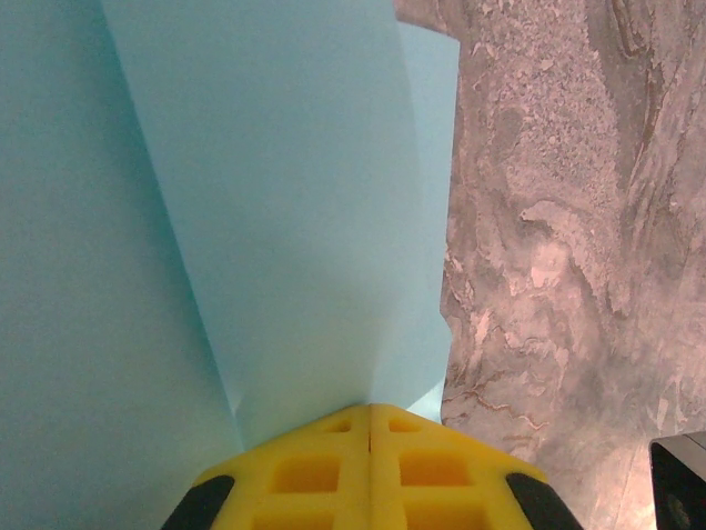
The depth of point x=651, y=329 minus the depth of point x=274, y=46 comes out to 16.6 centimeters.
The camera's distance to point x=227, y=247 comes out to 6.6 centimeters.
Out of point x=340, y=377 and point x=191, y=310, closest to the camera is point x=191, y=310.
